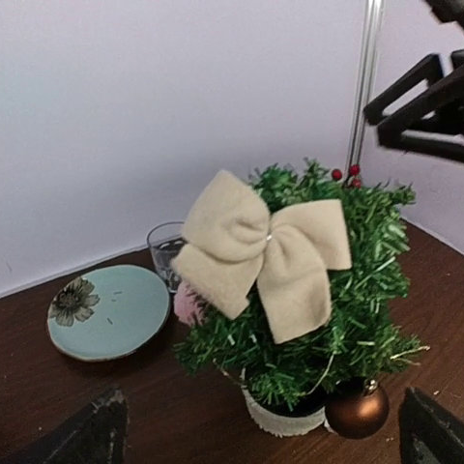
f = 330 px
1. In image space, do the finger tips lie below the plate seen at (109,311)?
Yes.
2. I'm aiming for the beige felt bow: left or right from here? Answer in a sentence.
The beige felt bow is positioned to the gripper's left.
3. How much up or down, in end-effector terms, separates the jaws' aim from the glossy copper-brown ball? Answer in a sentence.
According to the wrist camera, the glossy copper-brown ball sits relative to the claw's center line at 97 mm down.
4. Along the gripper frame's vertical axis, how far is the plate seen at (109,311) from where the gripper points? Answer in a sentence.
In the tool frame, the vertical correction needed to align with the plate seen at (109,311) is 196 mm down.
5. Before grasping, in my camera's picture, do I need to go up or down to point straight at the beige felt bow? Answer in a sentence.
Pointing the TCP at the beige felt bow means moving it in the image up.
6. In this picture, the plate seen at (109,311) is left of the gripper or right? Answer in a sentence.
The side of the gripper that the plate is on is the left.
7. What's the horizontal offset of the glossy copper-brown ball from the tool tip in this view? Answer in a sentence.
The side offset from the fingertips to the glossy copper-brown ball works out to 66 mm to the right.
